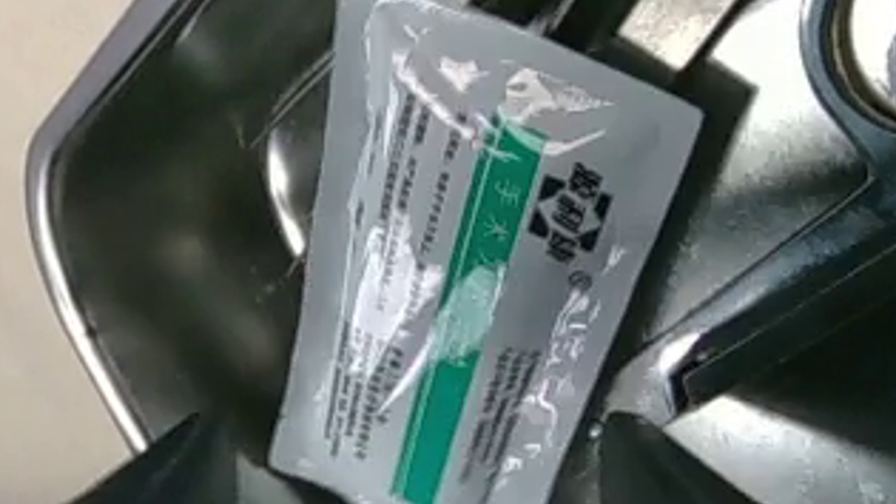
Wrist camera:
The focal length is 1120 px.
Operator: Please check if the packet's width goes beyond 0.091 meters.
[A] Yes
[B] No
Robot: [B] No
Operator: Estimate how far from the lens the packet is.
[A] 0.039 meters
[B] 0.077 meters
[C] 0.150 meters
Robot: [C] 0.150 meters
